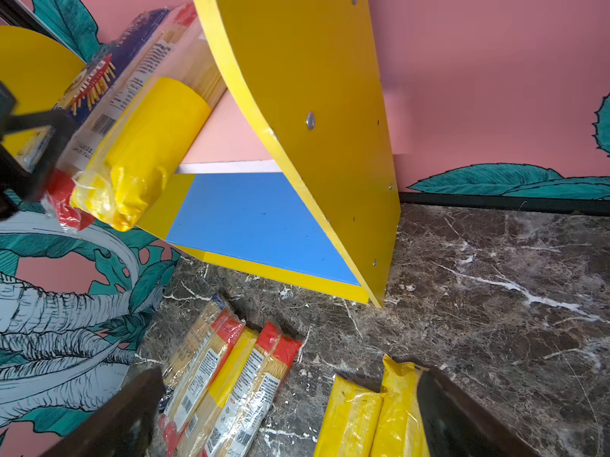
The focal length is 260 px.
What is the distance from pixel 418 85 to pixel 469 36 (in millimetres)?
75

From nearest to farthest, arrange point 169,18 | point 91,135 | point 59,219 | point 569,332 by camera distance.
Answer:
point 59,219, point 91,135, point 169,18, point 569,332

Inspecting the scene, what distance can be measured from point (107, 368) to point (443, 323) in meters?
0.85

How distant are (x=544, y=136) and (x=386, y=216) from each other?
0.805ft

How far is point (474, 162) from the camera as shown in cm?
48.2

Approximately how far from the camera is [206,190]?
0.63 metres

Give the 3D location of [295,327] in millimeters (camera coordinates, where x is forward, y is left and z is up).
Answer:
(547, 23, -199)

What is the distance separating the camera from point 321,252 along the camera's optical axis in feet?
1.43

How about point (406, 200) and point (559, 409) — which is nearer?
point (559, 409)

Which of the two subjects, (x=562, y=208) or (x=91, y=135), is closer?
(x=91, y=135)

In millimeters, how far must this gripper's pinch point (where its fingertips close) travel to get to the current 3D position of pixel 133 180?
185

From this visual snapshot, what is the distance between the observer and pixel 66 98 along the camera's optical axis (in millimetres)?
317

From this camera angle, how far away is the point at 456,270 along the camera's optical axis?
0.48m

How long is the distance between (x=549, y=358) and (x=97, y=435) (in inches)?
21.05

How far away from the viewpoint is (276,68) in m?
0.15

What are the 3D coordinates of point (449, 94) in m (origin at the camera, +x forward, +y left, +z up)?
(0.392, -0.208, 0.181)

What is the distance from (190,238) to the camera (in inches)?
22.66

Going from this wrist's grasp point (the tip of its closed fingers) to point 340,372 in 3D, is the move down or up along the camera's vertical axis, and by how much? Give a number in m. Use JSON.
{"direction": "down", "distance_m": 0.199}

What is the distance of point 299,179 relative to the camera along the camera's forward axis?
0.18 metres

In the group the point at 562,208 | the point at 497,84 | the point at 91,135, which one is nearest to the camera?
the point at 91,135

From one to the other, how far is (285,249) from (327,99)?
297 millimetres

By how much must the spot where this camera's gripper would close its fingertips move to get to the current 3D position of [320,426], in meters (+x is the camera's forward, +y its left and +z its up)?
(0.357, -0.032, -0.277)

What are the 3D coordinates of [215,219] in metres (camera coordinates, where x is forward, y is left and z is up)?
(0.572, 0.205, 0.018)

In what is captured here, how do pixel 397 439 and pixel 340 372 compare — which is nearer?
pixel 397 439

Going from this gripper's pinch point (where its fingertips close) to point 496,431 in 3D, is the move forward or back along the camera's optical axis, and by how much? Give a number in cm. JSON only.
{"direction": "back", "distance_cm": 2.7}

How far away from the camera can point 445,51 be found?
1.136 ft

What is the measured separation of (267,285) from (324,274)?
24.4cm
